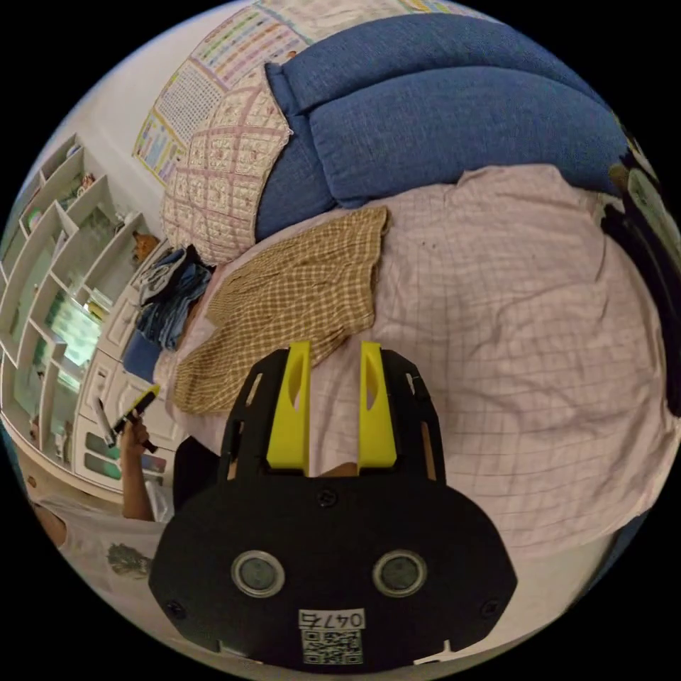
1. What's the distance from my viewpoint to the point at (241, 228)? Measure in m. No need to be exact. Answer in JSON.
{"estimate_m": 0.56}
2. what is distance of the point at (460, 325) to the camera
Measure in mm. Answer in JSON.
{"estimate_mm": 200}
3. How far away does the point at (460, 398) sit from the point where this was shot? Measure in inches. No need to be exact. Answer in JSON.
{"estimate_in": 7}
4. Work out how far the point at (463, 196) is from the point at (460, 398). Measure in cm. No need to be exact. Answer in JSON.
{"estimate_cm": 38}
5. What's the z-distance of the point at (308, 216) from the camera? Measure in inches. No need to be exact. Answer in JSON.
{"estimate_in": 21}
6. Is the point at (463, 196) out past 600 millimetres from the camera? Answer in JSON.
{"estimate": false}
